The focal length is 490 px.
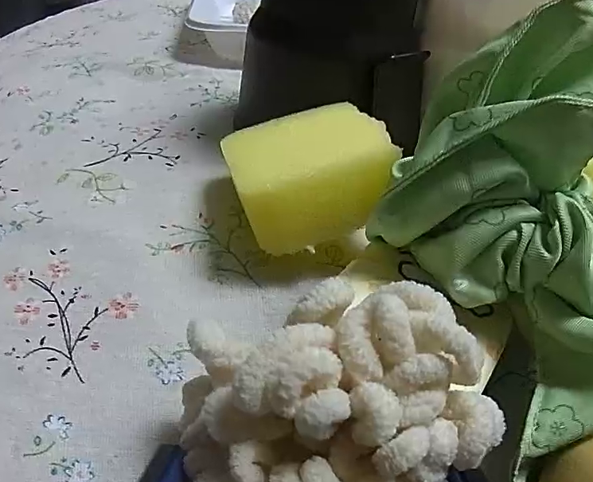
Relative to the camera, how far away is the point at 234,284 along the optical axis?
170mm

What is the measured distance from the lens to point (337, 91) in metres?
0.208

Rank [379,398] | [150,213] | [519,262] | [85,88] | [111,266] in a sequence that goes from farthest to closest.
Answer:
[85,88]
[150,213]
[111,266]
[519,262]
[379,398]

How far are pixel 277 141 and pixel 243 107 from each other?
0.221 feet

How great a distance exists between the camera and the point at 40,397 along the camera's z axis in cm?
12.8

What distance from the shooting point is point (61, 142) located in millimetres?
232

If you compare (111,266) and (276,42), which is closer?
(111,266)

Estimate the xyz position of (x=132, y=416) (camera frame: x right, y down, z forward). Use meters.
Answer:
(-0.047, 0.048, 0.128)

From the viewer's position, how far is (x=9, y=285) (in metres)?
0.159

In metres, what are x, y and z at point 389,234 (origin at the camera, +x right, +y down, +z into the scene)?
(0.025, -0.002, 0.133)

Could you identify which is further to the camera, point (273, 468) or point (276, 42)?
point (276, 42)

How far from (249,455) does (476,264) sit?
0.077 metres

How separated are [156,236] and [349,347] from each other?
0.116 m

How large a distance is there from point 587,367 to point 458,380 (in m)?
0.048

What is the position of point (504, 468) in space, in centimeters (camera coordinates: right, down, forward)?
(6.2, 6.5, 12.4)

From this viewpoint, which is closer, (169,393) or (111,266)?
(169,393)

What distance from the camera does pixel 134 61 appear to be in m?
0.317

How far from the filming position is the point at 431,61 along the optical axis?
220 mm

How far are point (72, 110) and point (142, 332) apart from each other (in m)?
0.172

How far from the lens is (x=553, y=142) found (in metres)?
0.116

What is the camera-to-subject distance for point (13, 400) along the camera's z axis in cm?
12.6

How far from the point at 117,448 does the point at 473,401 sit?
0.094m

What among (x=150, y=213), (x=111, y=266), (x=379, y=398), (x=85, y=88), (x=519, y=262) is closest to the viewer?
(x=379, y=398)
